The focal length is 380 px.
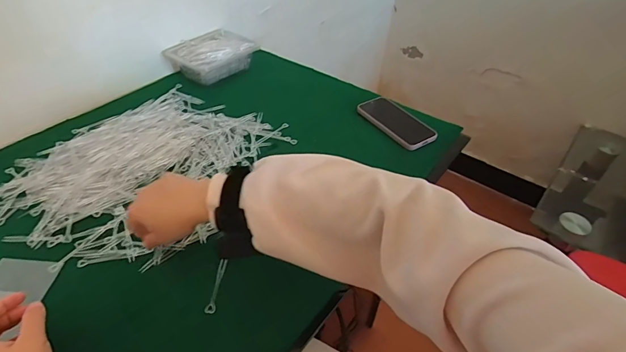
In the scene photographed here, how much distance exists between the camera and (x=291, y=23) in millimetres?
1238

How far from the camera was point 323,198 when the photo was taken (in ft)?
1.215

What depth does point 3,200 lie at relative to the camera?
55.4 cm

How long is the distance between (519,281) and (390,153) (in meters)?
0.493

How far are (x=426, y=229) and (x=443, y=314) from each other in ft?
0.225

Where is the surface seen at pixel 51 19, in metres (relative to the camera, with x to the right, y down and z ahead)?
(-0.476, -0.285, 0.699)

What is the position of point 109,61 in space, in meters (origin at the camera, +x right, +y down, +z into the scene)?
(-0.411, -0.231, 0.775)

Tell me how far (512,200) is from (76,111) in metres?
1.551

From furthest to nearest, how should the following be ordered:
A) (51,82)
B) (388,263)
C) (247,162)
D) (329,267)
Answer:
(51,82) > (247,162) > (329,267) > (388,263)

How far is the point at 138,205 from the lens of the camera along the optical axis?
43.4 centimetres

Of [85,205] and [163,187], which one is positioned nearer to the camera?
[163,187]

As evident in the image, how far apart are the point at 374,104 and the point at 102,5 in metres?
0.562

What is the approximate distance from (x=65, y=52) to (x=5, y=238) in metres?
0.389

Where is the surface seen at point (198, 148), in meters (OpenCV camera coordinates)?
(-0.198, -0.047, 0.660)

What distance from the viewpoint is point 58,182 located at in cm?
57.0

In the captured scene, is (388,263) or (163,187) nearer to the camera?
(388,263)

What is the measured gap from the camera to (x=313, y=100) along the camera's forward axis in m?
0.807

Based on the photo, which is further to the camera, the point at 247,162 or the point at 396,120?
the point at 396,120

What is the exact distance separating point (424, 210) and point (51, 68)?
0.739 m

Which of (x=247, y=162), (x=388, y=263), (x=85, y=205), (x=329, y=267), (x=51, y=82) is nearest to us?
(x=388, y=263)

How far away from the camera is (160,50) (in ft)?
2.678

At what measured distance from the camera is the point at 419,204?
0.334 metres

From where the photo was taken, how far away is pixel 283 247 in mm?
396
